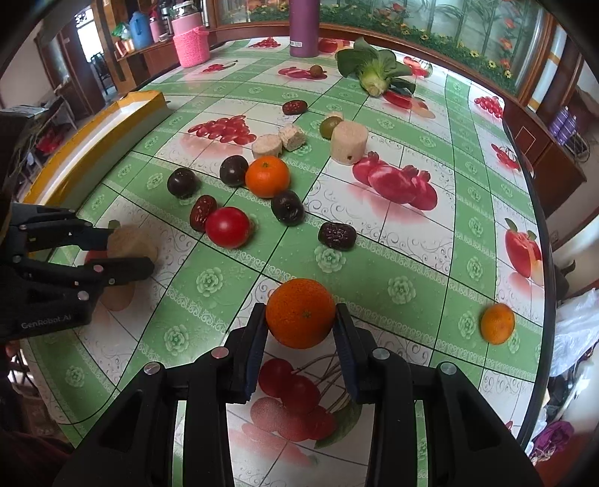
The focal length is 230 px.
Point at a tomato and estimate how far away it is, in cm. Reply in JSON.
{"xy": [227, 227], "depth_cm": 14.5}
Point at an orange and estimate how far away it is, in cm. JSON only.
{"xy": [300, 313], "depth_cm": 9.5}
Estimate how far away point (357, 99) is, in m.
0.266
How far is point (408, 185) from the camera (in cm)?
19.4
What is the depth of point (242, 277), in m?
0.154
